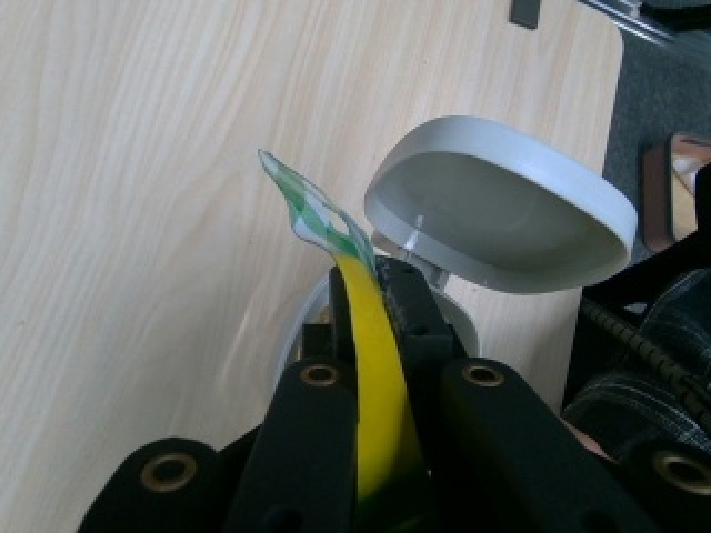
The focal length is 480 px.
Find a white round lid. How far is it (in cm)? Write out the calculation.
Position in the image: (481, 198)
Edges: (389, 154), (619, 269)
Apparent span = √((619 − 389)² + (269 − 154)²) = 257 px
True span ≈ 7.3 cm
Depth = focal length × true span ÷ apparent span = 480 × 7.3 ÷ 257 = 13.6 cm
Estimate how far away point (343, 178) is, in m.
0.30
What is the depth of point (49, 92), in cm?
27.4
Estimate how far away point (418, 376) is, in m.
0.08
